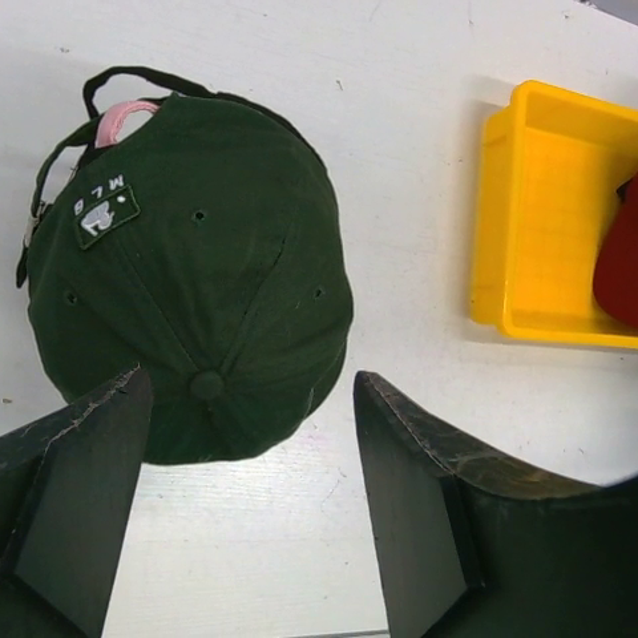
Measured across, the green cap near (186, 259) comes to 16.7 cm.
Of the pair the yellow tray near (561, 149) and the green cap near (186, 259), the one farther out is the yellow tray.
